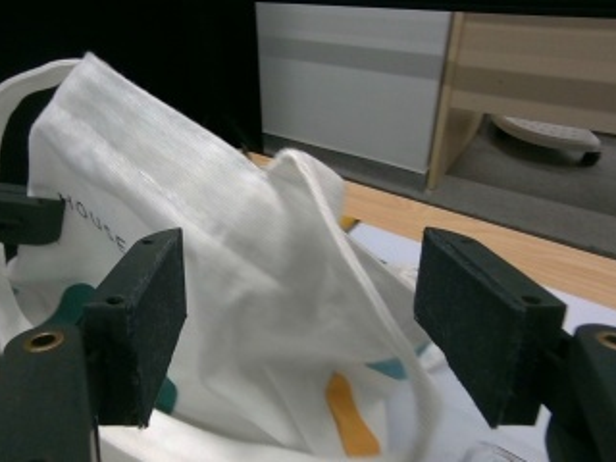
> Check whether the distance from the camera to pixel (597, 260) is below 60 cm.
Yes.
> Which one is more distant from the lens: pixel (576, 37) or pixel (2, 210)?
Pixel (576, 37).
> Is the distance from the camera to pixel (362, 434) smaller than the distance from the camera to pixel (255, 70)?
Yes.
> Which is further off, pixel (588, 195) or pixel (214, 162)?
Pixel (588, 195).
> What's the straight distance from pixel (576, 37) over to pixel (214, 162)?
129.1 cm.
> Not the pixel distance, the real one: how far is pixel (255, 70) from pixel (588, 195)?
121.1 cm.
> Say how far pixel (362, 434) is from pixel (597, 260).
31.5 cm.
